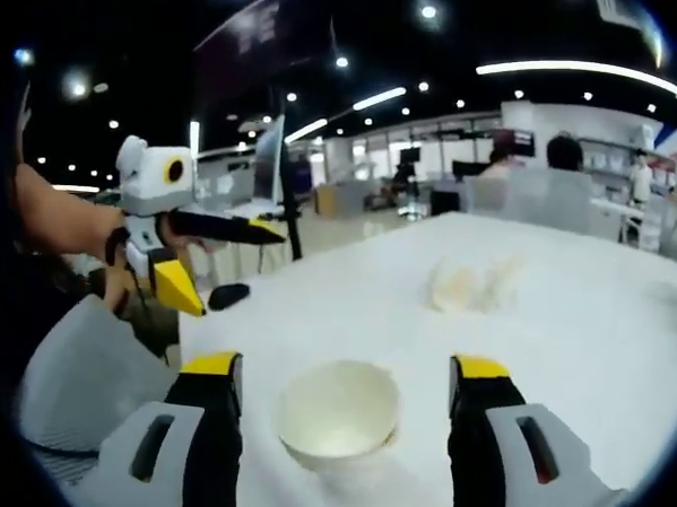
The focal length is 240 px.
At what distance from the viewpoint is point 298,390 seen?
129 millimetres

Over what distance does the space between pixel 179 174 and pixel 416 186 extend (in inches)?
222.63

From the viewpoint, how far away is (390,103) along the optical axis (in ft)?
16.130

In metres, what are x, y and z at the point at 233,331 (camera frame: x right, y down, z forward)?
(-0.178, 0.132, 0.363)

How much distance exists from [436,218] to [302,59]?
869 mm

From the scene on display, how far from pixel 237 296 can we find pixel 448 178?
527.7cm

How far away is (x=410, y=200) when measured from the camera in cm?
534.3

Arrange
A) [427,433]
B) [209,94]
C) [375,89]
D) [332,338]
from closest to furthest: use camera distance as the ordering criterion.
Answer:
[427,433] → [332,338] → [209,94] → [375,89]

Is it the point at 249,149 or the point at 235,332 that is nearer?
the point at 235,332

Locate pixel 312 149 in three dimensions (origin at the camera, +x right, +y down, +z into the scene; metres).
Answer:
(-0.645, -2.551, 5.484)

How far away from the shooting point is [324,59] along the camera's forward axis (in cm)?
268.5

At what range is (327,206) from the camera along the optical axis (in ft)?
18.358

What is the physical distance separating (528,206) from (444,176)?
183.18 inches

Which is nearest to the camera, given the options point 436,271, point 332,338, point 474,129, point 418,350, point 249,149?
point 418,350

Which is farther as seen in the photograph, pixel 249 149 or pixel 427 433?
pixel 249 149

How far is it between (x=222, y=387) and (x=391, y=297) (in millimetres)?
379

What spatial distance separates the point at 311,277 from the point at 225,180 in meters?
6.070

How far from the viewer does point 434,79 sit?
3.298 metres

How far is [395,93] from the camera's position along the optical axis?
3.563 m

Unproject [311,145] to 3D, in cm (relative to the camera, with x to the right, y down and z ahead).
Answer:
(-67.5, -267.0, 546.3)

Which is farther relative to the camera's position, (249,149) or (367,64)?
(249,149)

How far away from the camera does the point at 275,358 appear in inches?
11.68

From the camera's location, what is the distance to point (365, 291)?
0.455 metres
